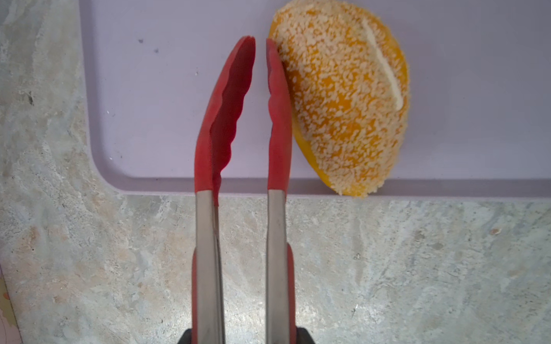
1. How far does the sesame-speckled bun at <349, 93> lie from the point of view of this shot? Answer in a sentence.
The sesame-speckled bun at <349, 93> is at a depth of 13.9 cm.
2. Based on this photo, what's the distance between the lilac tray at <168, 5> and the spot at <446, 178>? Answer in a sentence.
Taking depth into account, the lilac tray at <168, 5> and the spot at <446, 178> are 22.0 cm apart.
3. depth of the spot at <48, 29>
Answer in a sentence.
The spot at <48, 29> sits 20.4 cm from the camera.
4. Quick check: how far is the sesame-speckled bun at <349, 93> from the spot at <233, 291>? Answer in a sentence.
The real-world distance between the sesame-speckled bun at <349, 93> and the spot at <233, 291> is approximately 15.6 cm.
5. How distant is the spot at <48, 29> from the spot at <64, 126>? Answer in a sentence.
In the real scene, the spot at <64, 126> and the spot at <48, 29> are separated by 7.3 cm, point to point.
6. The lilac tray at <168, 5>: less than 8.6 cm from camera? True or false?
False.
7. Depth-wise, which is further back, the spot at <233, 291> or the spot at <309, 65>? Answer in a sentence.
Of the two, the spot at <233, 291> and the spot at <309, 65>, the farther is the spot at <233, 291>.
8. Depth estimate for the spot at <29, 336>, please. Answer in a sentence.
The spot at <29, 336> sits 22.1 cm from the camera.
